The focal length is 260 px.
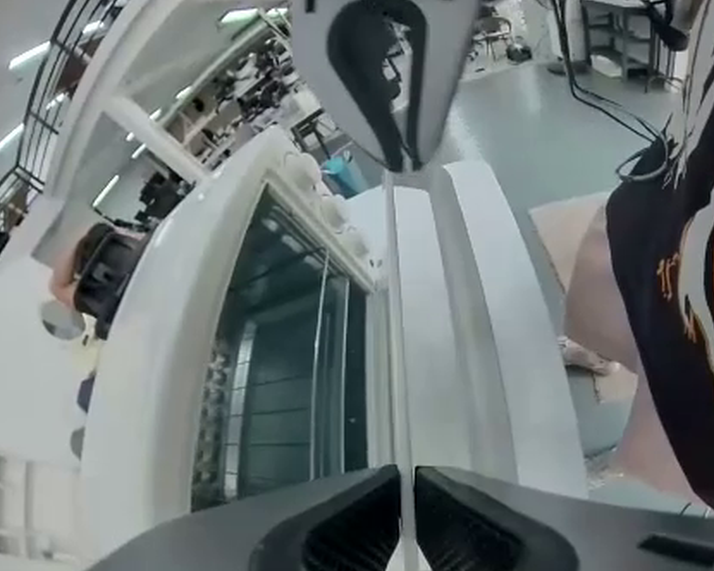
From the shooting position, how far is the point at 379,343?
0.294 meters

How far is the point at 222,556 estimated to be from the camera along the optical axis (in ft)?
0.095

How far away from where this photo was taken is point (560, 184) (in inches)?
49.78

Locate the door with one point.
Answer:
(455, 298)

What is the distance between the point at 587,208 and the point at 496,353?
59.70 inches

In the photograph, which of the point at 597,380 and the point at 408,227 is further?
the point at 597,380

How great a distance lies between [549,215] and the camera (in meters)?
1.174

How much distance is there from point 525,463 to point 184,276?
277 millimetres

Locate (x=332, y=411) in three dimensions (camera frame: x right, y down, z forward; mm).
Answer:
(-25, 116, 223)

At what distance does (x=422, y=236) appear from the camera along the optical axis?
1.248 feet

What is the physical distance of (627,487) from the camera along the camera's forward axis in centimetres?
42.6

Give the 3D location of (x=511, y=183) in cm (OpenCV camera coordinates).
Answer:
(90.8, -66.7, 140.5)

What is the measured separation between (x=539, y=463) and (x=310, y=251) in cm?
29.3

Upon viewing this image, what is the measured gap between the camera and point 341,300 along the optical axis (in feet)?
0.976

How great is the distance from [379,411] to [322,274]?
0.161m

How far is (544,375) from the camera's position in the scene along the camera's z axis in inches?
7.10

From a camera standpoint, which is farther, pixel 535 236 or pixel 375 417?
pixel 535 236
